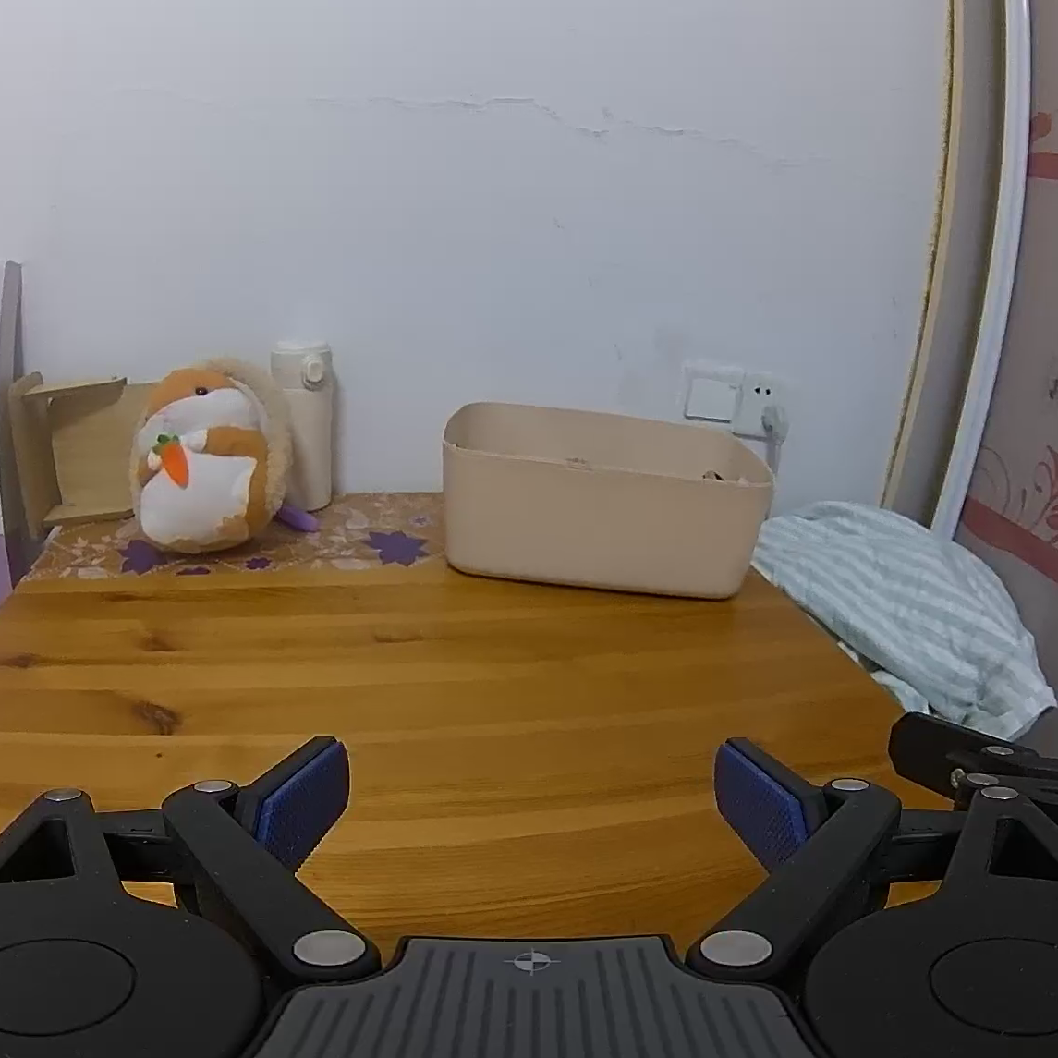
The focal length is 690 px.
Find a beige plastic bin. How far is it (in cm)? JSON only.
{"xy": [601, 505], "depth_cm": 55.4}
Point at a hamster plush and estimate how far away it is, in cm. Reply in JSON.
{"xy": [212, 468], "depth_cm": 54.1}
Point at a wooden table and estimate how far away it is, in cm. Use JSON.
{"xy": [397, 681], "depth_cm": 45.9}
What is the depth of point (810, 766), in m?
0.415
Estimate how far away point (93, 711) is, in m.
0.384
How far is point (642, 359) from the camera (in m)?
0.784
